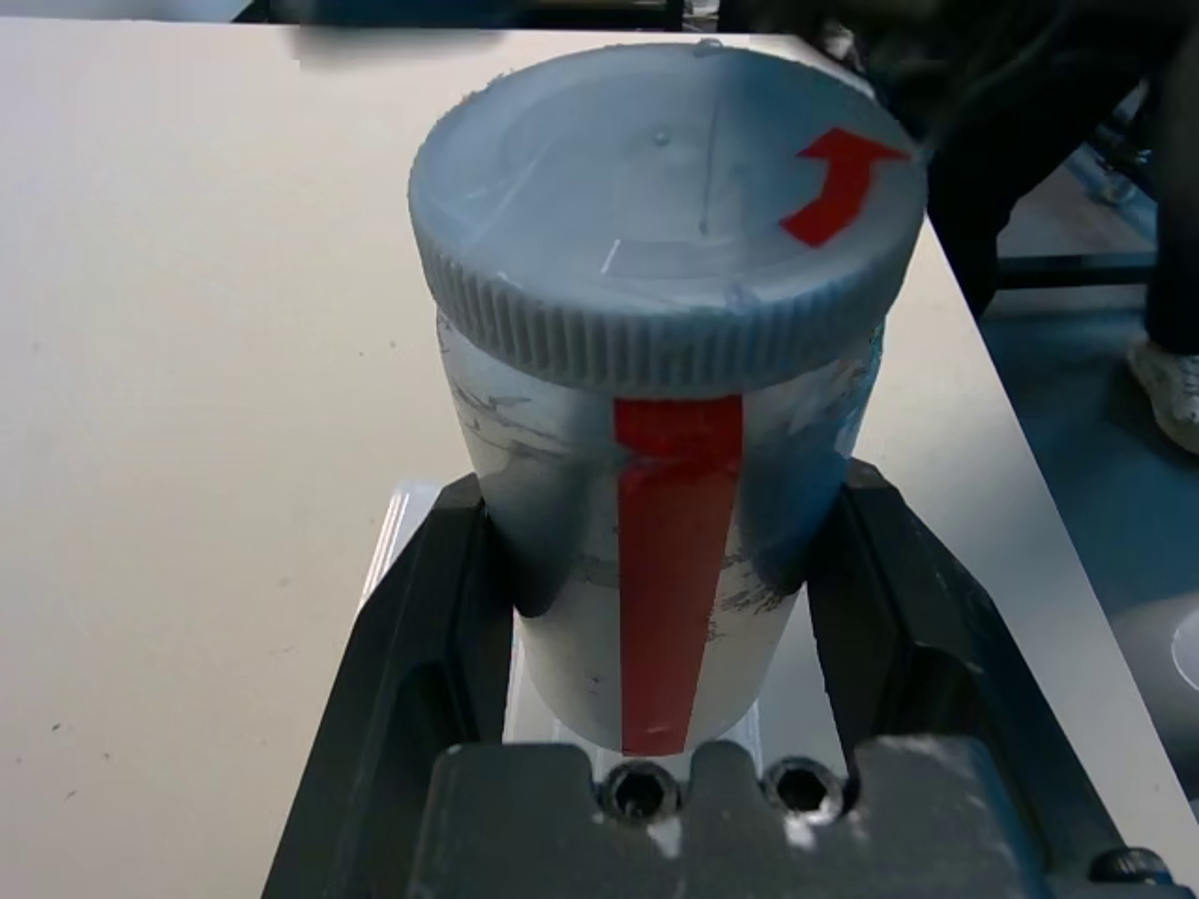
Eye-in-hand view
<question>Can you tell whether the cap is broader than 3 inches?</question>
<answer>no</answer>
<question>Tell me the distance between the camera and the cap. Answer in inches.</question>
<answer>2.8</answer>
